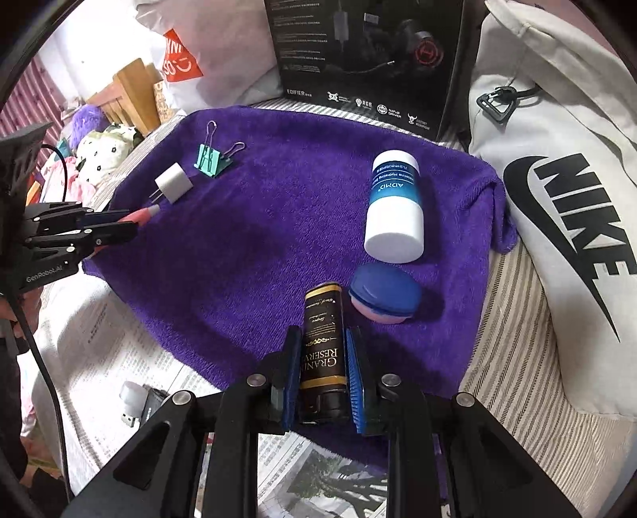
**Question:** How long do you think the blue lid at column 385, row 288 is (m)? Leave out the unit.
**Answer:** 0.035

**Question:** What is the true 3D distance from the purple towel at column 217, row 274 to the blue lid at column 385, row 288 (m)? Leave out the unit.
**Answer:** 0.115

**Question:** How wide is the blue lid at column 385, row 288, for grasping purposes (m)? Leave out the unit.
**Answer:** 0.024

